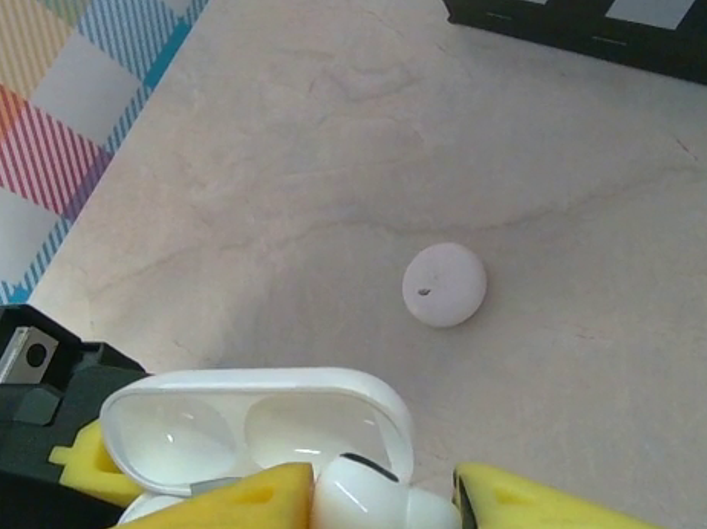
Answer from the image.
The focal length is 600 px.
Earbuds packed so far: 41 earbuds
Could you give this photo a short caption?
Yellow gripper fingers work at an open white case on a pale marbled surface.

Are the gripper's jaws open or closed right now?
Partly open, around something white

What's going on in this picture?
A gripper with yellow fingers is around a white earbud beside its open case, with a small round white object, a patterned cloth-like area and a dark object also on the pale surface.

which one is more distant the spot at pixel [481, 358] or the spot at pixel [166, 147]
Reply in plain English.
As for the spot at pixel [481, 358] and the spot at pixel [166, 147], the farther away is the spot at pixel [166, 147].

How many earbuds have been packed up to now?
41 earbuds

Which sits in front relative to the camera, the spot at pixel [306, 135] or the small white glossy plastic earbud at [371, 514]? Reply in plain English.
Between the spot at pixel [306, 135] and the small white glossy plastic earbud at [371, 514], the one more in the foreground is the small white glossy plastic earbud at [371, 514].

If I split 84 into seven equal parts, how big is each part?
Each part is 12.

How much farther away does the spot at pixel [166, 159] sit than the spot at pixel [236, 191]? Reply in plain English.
Relative to the spot at pixel [236, 191], the spot at pixel [166, 159] is further back by 2.9in.

